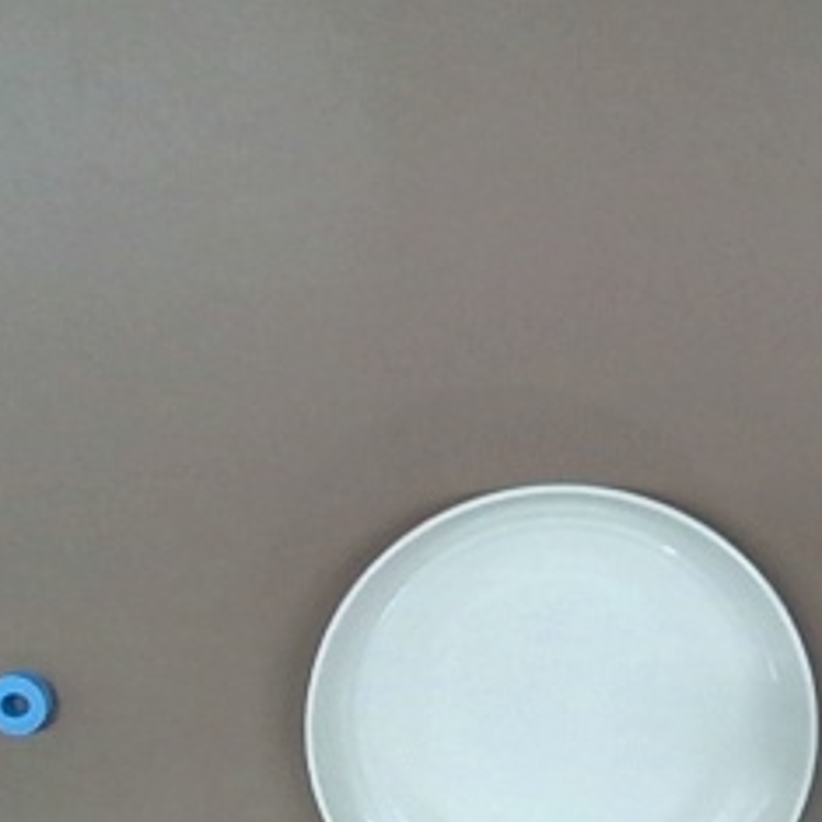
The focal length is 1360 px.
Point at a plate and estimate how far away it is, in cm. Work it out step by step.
Pixel: (557, 697)
Endpoints: (306, 727), (816, 727)
Span in pixels = 816 - 306 = 510 px
True span ~ 19.9 cm
Depth = focal length * true span / span in pixels = 1360 * 19.9 / 510 = 53.1 cm
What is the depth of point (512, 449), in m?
0.530
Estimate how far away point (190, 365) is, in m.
0.524
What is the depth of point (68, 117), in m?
0.508
